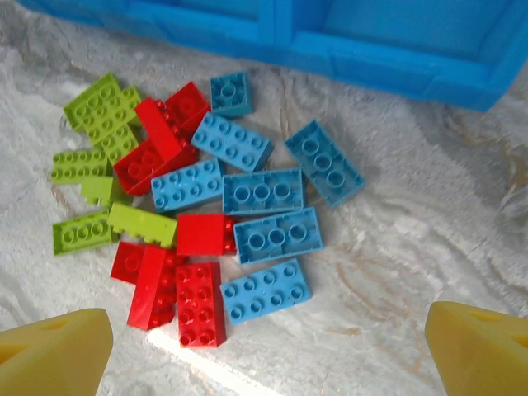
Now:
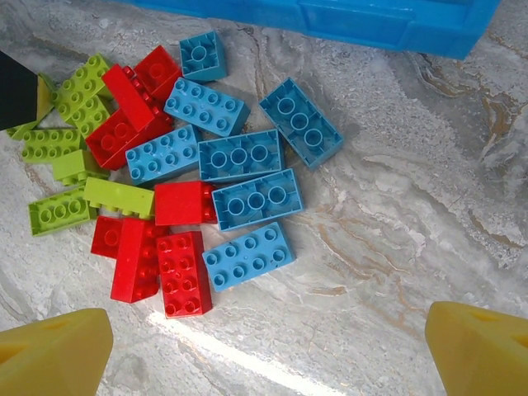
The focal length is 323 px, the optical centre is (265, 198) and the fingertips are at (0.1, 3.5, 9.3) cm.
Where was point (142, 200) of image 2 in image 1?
[165, 229]
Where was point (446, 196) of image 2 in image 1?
[465, 243]
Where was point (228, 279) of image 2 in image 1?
[245, 313]
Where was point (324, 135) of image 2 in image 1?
[346, 177]
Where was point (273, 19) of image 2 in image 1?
[302, 64]
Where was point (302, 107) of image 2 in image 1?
[325, 148]
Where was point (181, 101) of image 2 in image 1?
[208, 135]
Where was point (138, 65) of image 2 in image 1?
[169, 99]
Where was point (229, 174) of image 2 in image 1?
[251, 208]
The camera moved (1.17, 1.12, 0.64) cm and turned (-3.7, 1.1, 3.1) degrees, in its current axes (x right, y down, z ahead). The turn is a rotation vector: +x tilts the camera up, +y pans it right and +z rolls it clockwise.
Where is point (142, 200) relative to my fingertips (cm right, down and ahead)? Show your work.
Match in image 1: (165, 229)
Lens distortion: small
With the camera's turn undone = (165, 229) rotated by (3.7, -1.1, -3.1) degrees = (160, 214)
Parallax in x = 160 - 142 = 18 px
Pixels from centre = 160 - 265 = -105 px
Depth = (focal length · move right - pixels from centre · move ahead) / parallax = (323 · 1.17 - (-105) · 0.64) / 18 = (377.91 - (-67.2)) / 18 = 445.11 / 18 = 24.7 cm
Right of the camera = (x - centre x) · depth / focal length = (142 - 265) · 24.7 / 323 = -9.4 cm
Down from the camera = (y - centre y) · depth / focal length = (200 - 198) · 24.7 / 323 = 0.2 cm
Offset = (right, down, depth) - fingertips = (-9.4, 0.2, 24.7) - (0.1, 3.5, 9.3) = (-9.5, -3.3, 15.4) cm
Would closing now pinch that exact spot? no
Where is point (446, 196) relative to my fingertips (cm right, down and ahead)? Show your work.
Match in image 1: (465, 243)
Lens distortion: small
With the camera's turn undone = (465, 243) rotated by (3.7, -1.1, -3.1) degrees = (457, 211)
Parallax in y = 211 - 196 = 15 px
Pixels from centre = 211 - 198 = 13 px
Depth = (focal length · move down - pixels from centre · move ahead) / parallax = (323 · 1.12 - 13 · 0.64) / 15 = (361.76 - 8.32) / 15 = 353.44 / 15 = 23.6 cm
Right of the camera ≈ 13.4 cm
Down from the camera ≈ -0.1 cm
Offset = (right, down, depth) - fingertips = (13.4, -0.1, 23.6) - (0.1, 3.5, 9.3) = (13.3, -3.6, 14.3) cm
Would closing now pinch that exact spot? no
